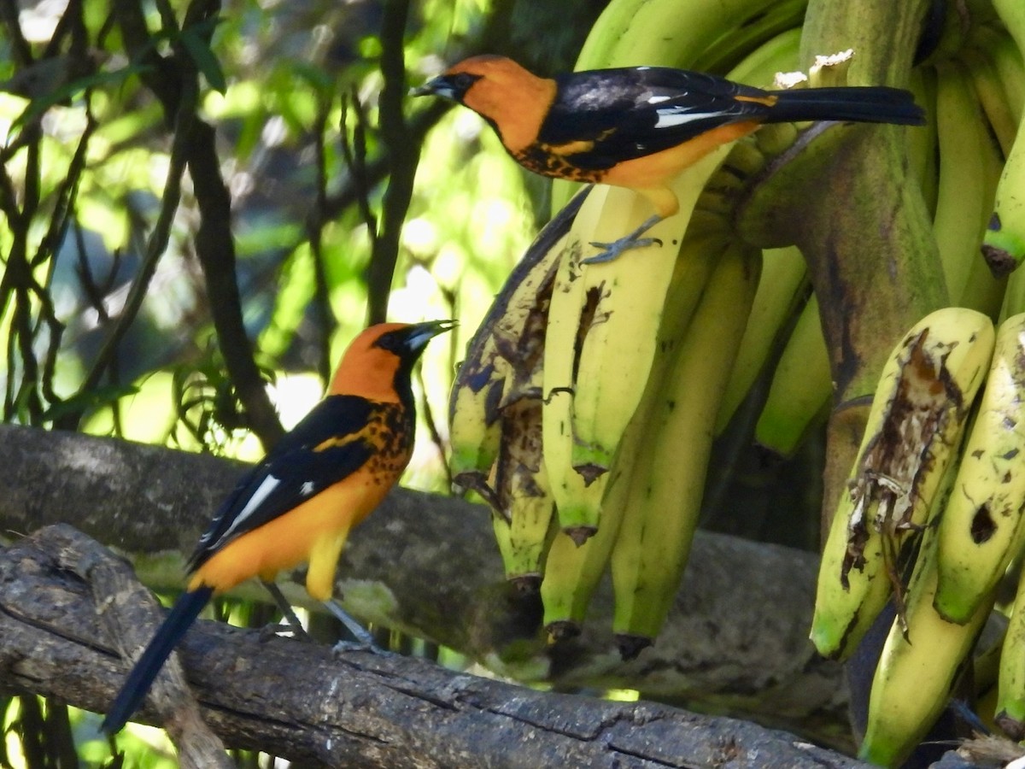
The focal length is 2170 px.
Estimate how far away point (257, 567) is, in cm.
110.5
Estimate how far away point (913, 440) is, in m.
0.796
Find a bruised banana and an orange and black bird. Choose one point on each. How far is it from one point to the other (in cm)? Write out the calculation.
Bruised banana: at (678, 453), depth ~ 100.1 cm
Orange and black bird: at (641, 121), depth ~ 94.3 cm
Offset across the image ~ 14.8 cm
Depth offset = 100.1 - 94.3 = 5.8 cm
Total distance = sqrt(offset across the image**2 + depth offset**2) = sqrt(14.8**2 + 5.8**2) = 15.9 cm
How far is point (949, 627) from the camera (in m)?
0.801
